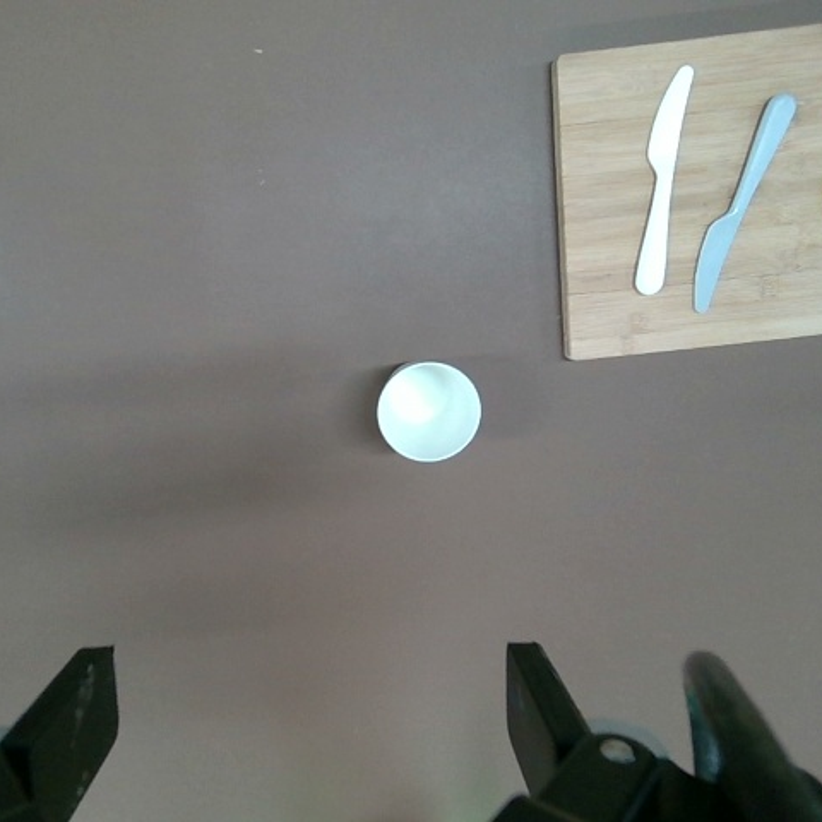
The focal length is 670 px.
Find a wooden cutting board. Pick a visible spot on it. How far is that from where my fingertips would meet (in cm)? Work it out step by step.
Where the fingertips would meet: at (311, 655), depth ≈ 16.4 cm
Wooden cutting board: at (778, 290), depth ≈ 54.3 cm
Ahead = object depth - fingertip depth = 54.3 - 16.4 = 37.9 cm
Right of the fingertips ≈ 36.1 cm
Down from the fingertips ≈ -16.2 cm
Straight-line distance = √(ahead² + right² + down²) = √(37.9² + 36.1² + (-16.2)²) = 54.8 cm
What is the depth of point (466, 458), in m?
0.59
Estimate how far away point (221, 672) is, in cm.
62.5
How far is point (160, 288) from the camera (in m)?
0.55
